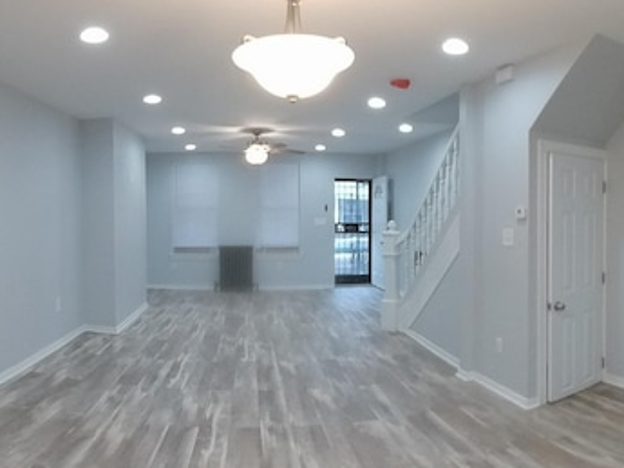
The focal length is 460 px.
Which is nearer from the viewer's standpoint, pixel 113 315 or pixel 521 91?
pixel 521 91

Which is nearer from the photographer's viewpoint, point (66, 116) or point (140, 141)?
point (66, 116)

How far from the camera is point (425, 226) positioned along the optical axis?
596cm

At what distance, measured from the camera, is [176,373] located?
430cm

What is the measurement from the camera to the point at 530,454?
10.7 ft

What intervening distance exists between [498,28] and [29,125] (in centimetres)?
413

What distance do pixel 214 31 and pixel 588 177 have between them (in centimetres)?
344

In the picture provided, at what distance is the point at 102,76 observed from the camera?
3673 mm

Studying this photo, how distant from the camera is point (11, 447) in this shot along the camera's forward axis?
274cm

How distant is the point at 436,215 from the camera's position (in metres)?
5.71

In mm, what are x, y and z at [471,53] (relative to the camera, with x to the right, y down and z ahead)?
(1125, -1339, 3655)

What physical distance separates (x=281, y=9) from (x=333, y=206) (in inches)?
277

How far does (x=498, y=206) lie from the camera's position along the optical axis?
4.32 metres

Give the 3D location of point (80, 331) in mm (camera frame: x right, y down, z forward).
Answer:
(-2934, 1238, 5433)

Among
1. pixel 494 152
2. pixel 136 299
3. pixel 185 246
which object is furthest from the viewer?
pixel 185 246

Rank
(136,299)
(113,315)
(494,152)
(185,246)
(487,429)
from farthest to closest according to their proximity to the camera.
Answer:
(185,246) → (136,299) → (113,315) → (494,152) → (487,429)

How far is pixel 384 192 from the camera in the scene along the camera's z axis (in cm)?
949

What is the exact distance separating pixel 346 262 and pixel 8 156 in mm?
7276

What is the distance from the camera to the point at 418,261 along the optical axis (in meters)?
6.17

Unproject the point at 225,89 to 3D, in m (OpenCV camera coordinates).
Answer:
(-0.84, -1.38, 4.27)

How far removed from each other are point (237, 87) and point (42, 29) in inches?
73.8

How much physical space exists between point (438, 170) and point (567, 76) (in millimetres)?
2002

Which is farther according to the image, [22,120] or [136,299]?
[136,299]
